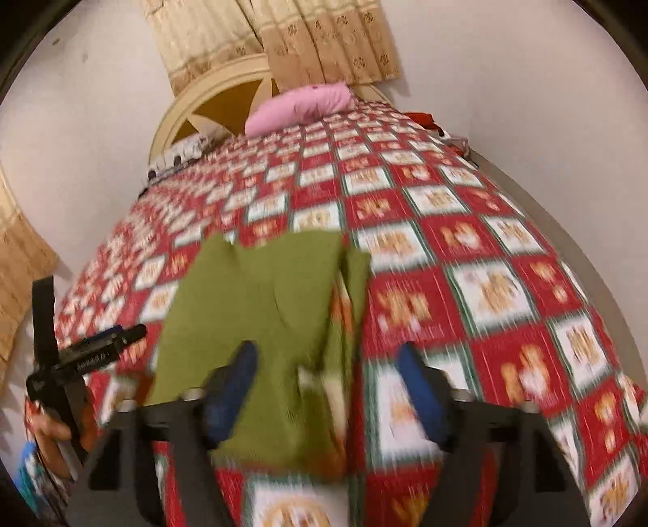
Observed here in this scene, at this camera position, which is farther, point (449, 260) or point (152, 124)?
point (152, 124)

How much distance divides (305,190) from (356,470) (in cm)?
44.3

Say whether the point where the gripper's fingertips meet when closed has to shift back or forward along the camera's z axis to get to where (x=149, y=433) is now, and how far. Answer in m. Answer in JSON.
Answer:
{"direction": "back", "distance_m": 0.072}

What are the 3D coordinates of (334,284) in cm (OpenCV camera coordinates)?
(0.8, 0.6, 24.2)

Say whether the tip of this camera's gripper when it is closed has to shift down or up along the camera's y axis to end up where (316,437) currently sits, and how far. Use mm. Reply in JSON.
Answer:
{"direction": "down", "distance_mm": 74}

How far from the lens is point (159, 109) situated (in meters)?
1.219

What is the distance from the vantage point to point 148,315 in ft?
1.097

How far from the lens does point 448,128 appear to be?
1.408m

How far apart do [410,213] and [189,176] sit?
1101 millimetres

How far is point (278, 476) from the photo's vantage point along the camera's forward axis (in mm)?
145

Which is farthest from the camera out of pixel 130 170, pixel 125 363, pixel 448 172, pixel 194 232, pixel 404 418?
pixel 130 170

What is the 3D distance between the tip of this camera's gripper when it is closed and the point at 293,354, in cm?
7.8

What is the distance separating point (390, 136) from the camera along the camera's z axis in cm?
60.1

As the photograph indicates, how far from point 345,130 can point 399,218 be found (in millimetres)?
572

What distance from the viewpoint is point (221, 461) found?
0.158 m

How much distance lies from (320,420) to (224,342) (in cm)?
12.7

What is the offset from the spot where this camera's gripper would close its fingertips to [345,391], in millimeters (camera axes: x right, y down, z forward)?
(13, 47, 41)

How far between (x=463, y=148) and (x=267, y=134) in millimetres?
1378

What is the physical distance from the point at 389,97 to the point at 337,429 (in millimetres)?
1811

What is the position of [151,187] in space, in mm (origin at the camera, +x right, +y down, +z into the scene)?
(-1199, -620, 1312)

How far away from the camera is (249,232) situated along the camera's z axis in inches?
16.21

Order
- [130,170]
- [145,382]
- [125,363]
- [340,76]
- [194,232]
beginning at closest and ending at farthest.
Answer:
[145,382], [125,363], [194,232], [340,76], [130,170]

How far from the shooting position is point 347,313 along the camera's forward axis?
223mm

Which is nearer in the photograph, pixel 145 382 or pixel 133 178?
pixel 145 382

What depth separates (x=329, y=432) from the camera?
14.9 cm

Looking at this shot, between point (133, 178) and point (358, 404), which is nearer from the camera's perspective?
point (358, 404)

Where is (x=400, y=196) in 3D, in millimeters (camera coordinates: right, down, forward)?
(117, -128, 364)
